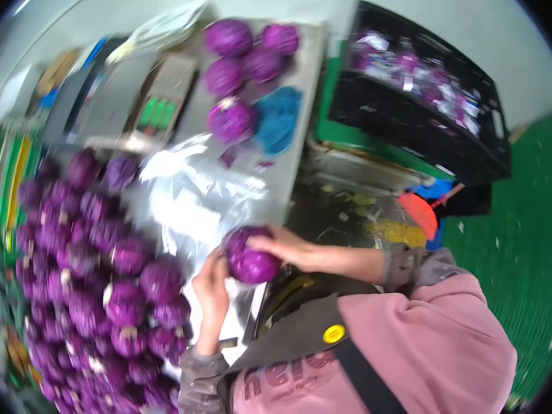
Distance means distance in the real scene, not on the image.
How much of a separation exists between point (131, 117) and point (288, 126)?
1.398 ft

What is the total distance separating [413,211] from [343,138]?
83.3cm

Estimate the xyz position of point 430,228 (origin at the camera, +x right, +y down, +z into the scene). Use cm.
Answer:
(102.6, 13.5, 112.4)

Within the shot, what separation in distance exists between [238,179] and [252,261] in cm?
25.1

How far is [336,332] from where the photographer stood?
203 millimetres

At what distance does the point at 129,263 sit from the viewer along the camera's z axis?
39.5 centimetres

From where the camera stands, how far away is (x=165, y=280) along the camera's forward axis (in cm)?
39.1

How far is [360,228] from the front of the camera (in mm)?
1204

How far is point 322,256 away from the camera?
12.47 inches

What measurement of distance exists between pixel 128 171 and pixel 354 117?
2.086 ft

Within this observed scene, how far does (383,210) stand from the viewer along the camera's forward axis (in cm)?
125.9

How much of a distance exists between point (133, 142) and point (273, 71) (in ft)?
1.369

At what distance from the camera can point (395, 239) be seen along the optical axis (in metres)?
1.216

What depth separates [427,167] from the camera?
655 millimetres

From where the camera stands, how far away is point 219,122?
42.7cm

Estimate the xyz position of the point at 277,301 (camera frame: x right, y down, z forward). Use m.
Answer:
(0.005, 0.221, 0.462)

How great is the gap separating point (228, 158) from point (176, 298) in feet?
1.184

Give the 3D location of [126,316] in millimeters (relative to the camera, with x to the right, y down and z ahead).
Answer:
(-317, 233, 321)
